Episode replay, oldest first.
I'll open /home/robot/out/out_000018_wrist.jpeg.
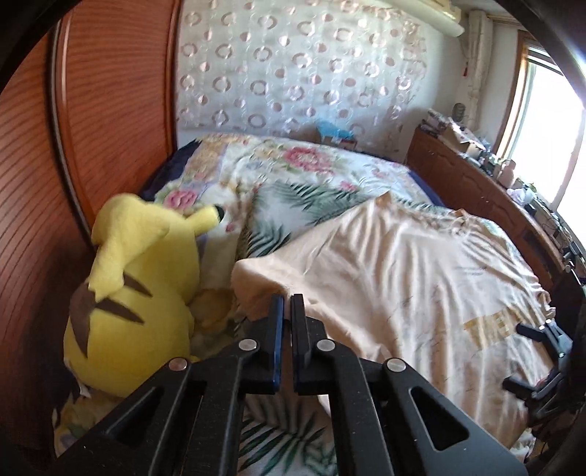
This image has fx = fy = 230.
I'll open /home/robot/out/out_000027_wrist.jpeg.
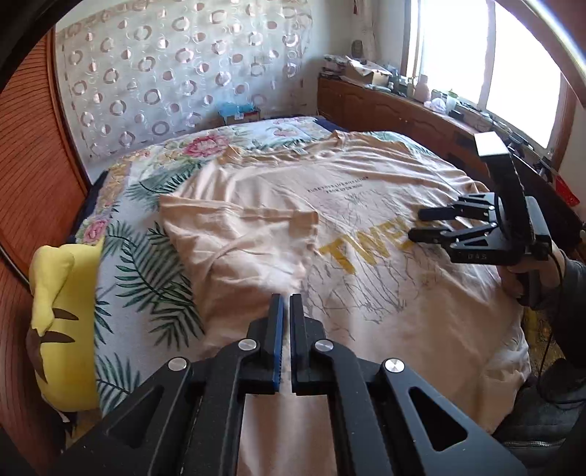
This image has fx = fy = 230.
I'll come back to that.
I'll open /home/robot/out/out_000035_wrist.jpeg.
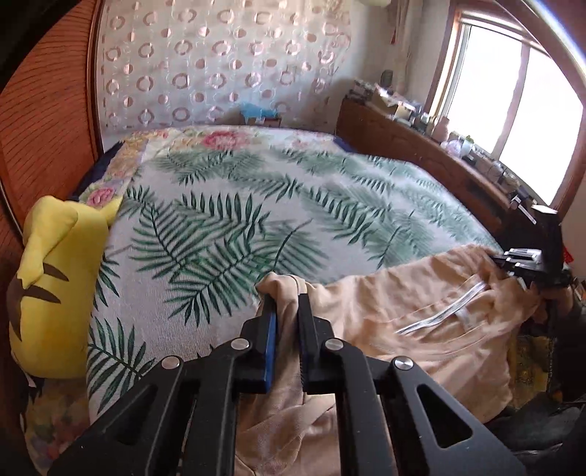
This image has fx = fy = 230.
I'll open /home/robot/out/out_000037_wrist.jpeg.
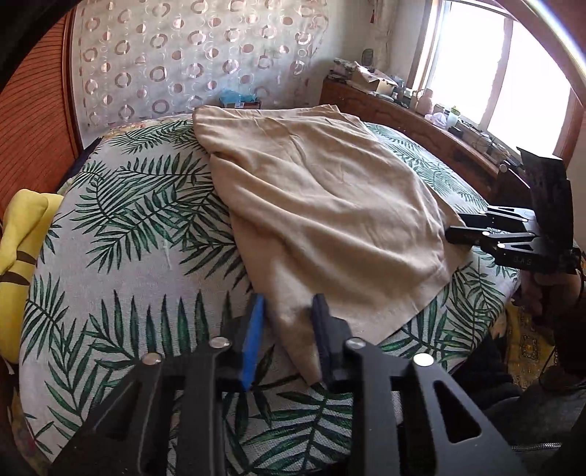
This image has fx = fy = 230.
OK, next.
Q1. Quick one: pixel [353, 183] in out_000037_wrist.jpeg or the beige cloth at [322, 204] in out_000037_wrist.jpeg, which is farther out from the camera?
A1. Pixel [353, 183] in out_000037_wrist.jpeg

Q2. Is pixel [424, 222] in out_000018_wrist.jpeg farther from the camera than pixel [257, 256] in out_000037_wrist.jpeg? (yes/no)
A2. Yes

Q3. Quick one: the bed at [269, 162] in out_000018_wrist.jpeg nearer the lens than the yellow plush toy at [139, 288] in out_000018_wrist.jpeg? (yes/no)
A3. No

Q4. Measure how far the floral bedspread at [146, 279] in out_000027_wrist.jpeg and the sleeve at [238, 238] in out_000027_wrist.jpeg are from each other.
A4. 10.7 centimetres

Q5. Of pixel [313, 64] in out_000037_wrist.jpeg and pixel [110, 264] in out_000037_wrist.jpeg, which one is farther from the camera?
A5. Pixel [313, 64] in out_000037_wrist.jpeg

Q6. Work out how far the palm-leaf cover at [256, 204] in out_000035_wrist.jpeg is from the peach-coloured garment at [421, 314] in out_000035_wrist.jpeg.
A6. 21.4 centimetres

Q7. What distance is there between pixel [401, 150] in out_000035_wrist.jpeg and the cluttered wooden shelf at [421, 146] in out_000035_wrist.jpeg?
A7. 18.3 centimetres

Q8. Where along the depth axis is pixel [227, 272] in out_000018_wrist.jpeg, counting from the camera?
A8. 50.8 centimetres

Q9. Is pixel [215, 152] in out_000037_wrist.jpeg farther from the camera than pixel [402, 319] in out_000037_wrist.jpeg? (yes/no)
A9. Yes

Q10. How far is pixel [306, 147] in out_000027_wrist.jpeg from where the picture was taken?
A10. 37.4 centimetres

